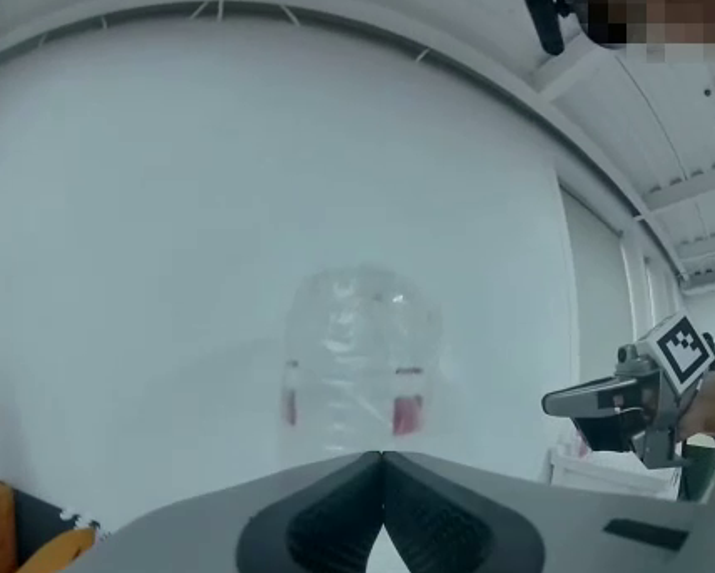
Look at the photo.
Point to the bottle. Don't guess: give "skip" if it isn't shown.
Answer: 363,351
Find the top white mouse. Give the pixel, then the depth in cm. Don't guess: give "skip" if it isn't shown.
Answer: skip
